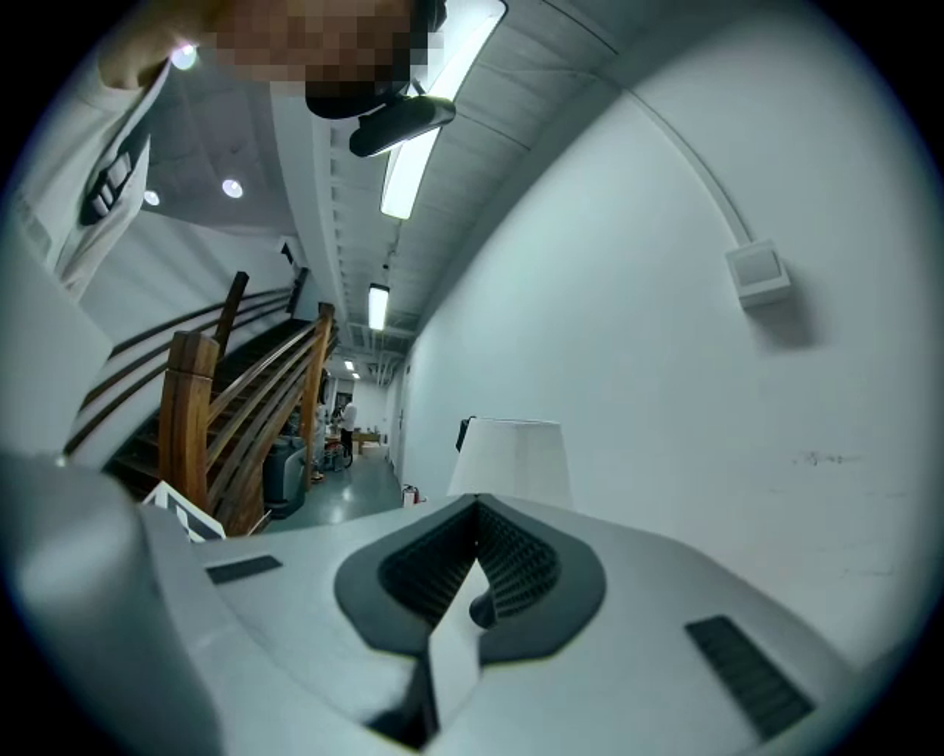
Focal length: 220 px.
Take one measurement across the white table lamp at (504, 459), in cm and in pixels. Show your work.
Actual size: about 15.2 cm
Edges: (459, 454), (567, 466)
Size in the image = sqrt((567 - 459)^2 + (466 - 454)^2) = 109 px
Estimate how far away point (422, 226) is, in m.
1.585
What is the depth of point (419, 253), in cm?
190.5
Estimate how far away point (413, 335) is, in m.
3.355
